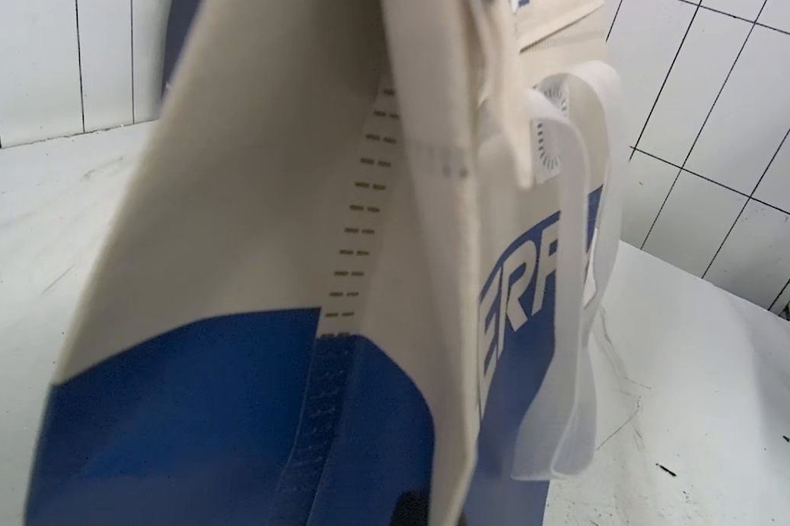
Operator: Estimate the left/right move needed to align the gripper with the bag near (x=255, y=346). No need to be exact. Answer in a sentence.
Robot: Relative to the jaws, the side-to-side position of the bag near (x=255, y=346) is 1 in left.
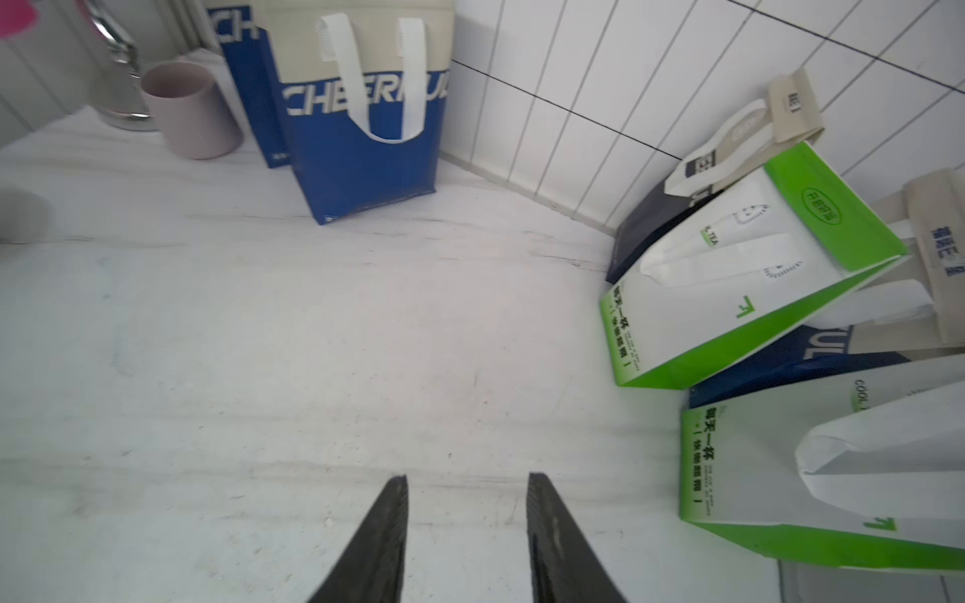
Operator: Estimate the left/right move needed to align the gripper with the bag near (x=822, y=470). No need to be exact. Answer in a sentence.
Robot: Relative to the jaws, the side-to-side position of the bag near (x=822, y=470) is 10 in right.
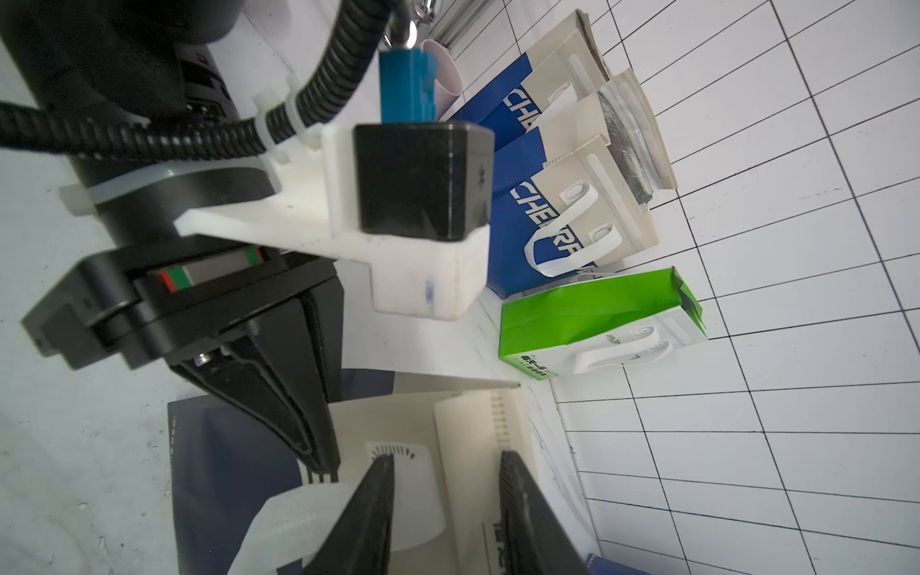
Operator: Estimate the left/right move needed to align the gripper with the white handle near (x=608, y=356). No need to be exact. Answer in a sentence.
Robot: Relative to the jaws, the side-to-side position of the white handle near (x=608, y=356) is 9 in right.
